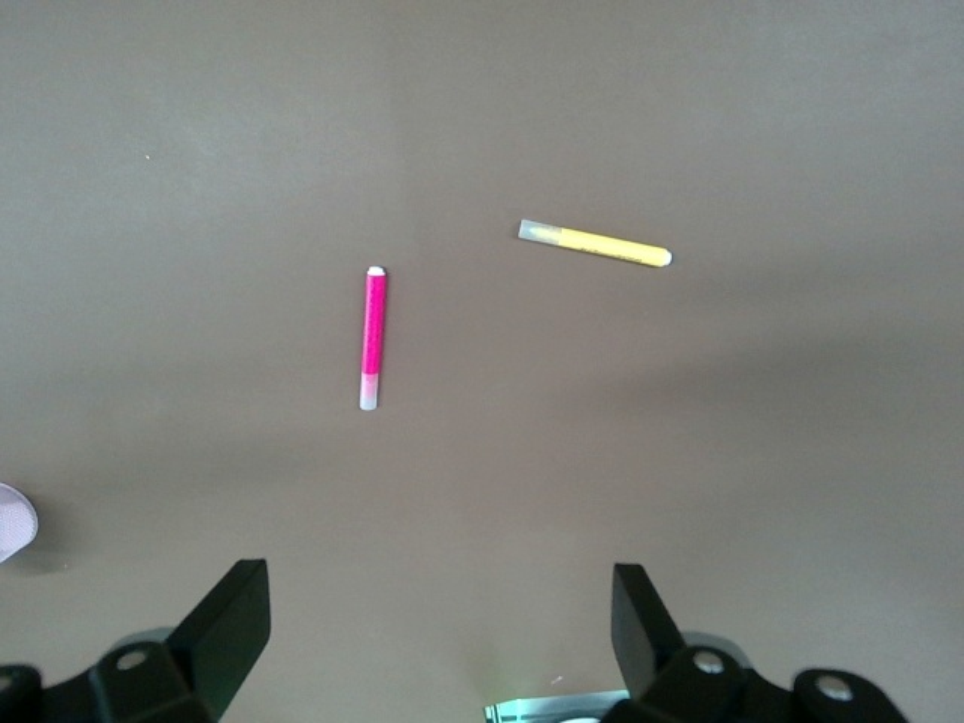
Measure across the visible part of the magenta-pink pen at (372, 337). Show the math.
Real size ≈ 13.6 cm
Endpoints: (368, 410), (377, 267)
Size in the image = sqrt((377 - 368)^2 + (410 - 267)^2) = 143 px
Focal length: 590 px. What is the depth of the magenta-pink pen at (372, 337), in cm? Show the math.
Depth = focal length * real size / size in the image = 590 * 13.6 / 143 = 56.1 cm
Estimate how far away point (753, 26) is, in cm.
45.5
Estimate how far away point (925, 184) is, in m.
0.49
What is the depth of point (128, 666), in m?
0.10
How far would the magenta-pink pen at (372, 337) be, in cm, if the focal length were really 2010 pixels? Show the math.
Depth = focal length * real size / size in the image = 2010 * 13.6 / 143 = 191.2 cm
